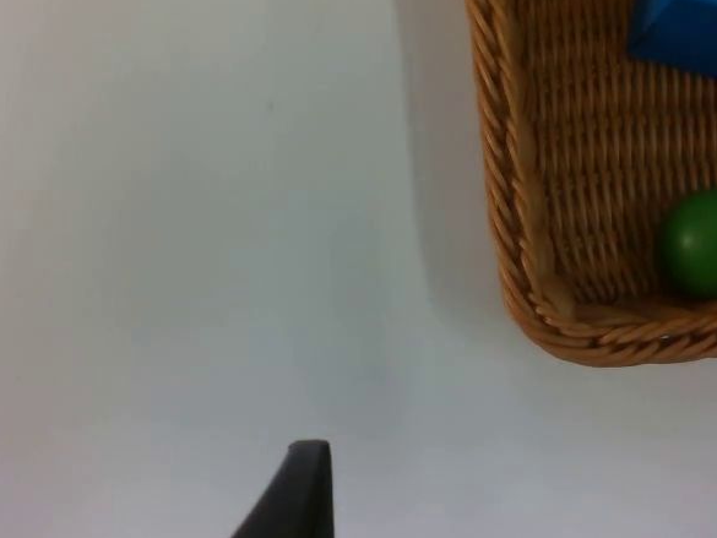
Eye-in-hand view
In this picture, how far from the camera is the point at (211, 385) (cm)? Answer in a sentence. The photo places the point at (211, 385) at a depth of 32.4 cm.
So how far away from us is the point at (693, 48) in this picture (cm)? Answer in a sentence. The z-distance from the camera to the point at (693, 48) is 32.6 cm.
How much distance separates the camera from the point at (223, 93) (cm)? Answer in a sentence. From where the picture was taken, the point at (223, 93) is about 35.2 cm away.
